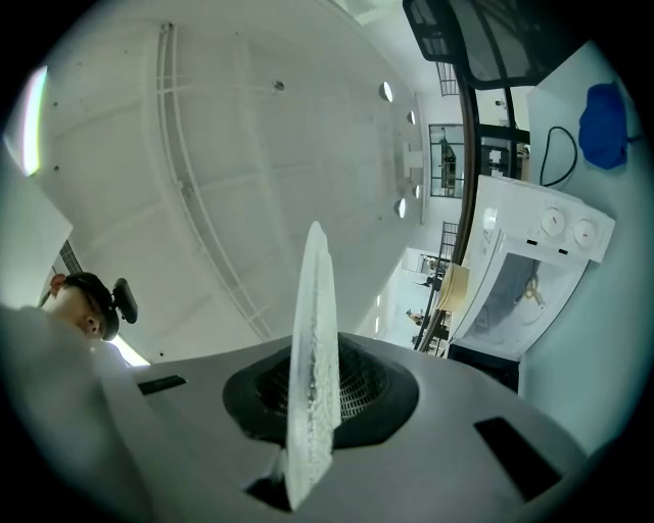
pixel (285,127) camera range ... 223 centimetres
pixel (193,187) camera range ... 148 centimetres
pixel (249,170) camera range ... 206 centimetres
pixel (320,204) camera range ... 327 centimetres
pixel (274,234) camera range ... 265 centimetres
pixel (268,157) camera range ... 220 centimetres
